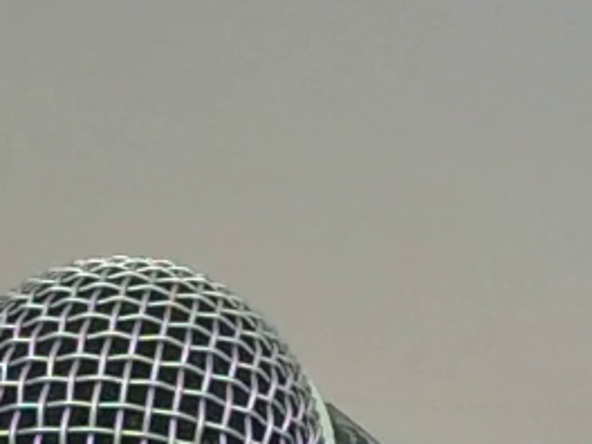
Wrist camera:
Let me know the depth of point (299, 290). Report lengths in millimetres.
454 millimetres
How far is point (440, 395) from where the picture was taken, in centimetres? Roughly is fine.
50 centimetres
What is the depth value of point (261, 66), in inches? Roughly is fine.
15 inches
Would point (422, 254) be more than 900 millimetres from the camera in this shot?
no
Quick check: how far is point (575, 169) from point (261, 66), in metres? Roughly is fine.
0.13 metres
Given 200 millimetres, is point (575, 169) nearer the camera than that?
no
